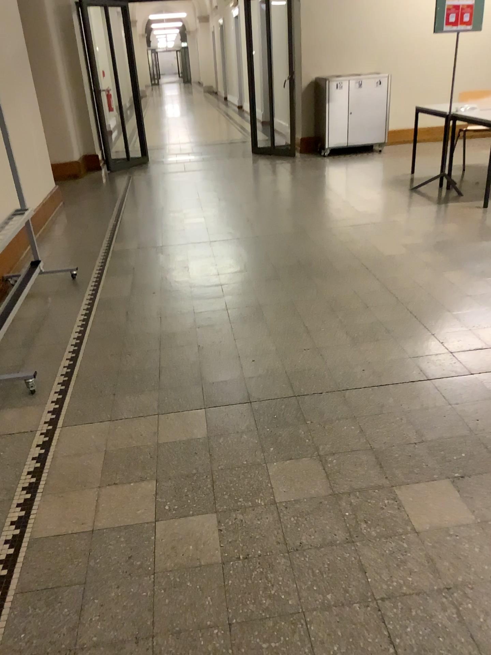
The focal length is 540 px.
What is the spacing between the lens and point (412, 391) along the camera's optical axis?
7.68 ft

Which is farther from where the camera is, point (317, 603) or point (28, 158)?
point (28, 158)

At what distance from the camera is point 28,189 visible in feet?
12.3

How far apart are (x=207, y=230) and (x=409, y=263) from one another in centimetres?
177

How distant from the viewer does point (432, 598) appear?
4.80ft

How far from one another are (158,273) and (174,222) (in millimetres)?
1222

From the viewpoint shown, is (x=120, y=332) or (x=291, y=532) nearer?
(x=291, y=532)

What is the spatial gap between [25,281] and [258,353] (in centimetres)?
166

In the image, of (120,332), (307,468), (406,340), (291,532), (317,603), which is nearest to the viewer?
(317,603)

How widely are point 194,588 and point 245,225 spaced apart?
141 inches

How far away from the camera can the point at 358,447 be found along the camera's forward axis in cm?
203

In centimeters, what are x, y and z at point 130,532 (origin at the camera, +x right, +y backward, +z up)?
(-36, -173, -67)

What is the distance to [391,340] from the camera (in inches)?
108

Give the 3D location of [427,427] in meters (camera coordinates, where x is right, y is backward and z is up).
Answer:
(0.71, -2.11, -0.41)

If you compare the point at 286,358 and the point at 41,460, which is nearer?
the point at 41,460

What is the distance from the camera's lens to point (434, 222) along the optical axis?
450 cm

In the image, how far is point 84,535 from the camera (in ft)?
5.69

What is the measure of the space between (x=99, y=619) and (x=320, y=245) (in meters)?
3.16

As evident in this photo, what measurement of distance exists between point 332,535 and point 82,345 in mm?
1787

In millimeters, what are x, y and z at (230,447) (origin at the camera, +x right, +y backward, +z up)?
(-55, -2098, -491)

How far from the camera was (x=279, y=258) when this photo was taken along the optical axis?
156 inches

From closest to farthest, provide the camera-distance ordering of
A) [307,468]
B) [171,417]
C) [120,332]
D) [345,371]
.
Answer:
[307,468], [171,417], [345,371], [120,332]

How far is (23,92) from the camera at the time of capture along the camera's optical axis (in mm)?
3812
